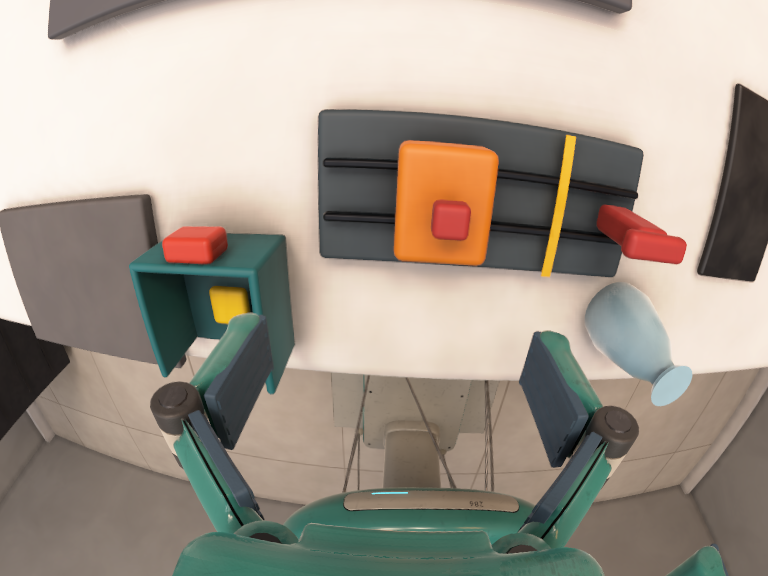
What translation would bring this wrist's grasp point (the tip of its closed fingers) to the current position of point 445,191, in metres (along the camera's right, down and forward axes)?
(0.023, -0.068, 0.035)

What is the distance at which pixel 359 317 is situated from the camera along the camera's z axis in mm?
264

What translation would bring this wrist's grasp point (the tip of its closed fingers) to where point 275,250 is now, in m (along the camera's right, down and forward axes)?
(-0.071, -0.046, 0.083)

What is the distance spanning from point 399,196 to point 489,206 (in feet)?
0.143

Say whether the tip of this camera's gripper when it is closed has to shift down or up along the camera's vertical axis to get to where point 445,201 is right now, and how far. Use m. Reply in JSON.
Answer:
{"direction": "up", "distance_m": 0.060}

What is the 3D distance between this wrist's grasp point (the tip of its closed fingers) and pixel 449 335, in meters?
0.141

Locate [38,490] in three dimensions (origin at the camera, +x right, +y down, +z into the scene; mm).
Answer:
(-2152, 1261, 1347)

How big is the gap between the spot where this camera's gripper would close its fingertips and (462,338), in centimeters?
14.5

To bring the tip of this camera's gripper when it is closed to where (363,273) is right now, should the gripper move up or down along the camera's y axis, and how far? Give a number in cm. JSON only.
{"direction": "up", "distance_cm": 3.3}

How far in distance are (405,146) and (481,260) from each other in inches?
2.69

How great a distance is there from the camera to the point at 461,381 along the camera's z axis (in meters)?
0.975

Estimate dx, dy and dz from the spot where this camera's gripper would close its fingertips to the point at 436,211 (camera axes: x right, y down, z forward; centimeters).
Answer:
(1.6, -5.5, 1.6)

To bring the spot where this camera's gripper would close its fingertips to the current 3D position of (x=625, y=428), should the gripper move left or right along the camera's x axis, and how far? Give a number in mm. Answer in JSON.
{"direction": "right", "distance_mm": 60}

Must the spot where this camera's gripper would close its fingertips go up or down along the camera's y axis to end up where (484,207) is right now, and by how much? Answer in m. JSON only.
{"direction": "up", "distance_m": 0.062}

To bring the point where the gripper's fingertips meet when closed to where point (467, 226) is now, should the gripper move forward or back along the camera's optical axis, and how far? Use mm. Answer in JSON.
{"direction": "forward", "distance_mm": 18}

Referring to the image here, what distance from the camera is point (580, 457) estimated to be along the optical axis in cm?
7.6

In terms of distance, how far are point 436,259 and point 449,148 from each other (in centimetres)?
5.6

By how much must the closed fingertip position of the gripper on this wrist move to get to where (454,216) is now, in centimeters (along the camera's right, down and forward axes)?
(2.4, -5.3, 1.6)

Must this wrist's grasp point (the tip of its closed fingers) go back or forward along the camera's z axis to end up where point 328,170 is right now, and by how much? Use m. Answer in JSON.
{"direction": "forward", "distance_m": 0.066}

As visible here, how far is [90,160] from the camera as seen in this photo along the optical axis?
0.704ft
